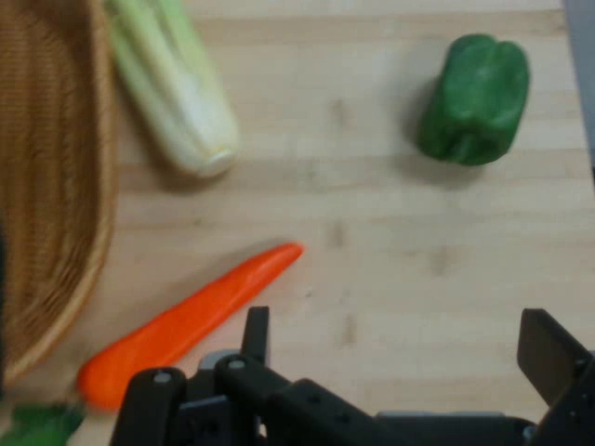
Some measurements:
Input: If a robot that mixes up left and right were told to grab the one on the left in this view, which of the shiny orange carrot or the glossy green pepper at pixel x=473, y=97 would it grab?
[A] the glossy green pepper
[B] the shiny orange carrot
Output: A
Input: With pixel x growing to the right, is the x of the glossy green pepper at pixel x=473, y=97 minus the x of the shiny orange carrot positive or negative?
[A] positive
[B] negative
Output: A
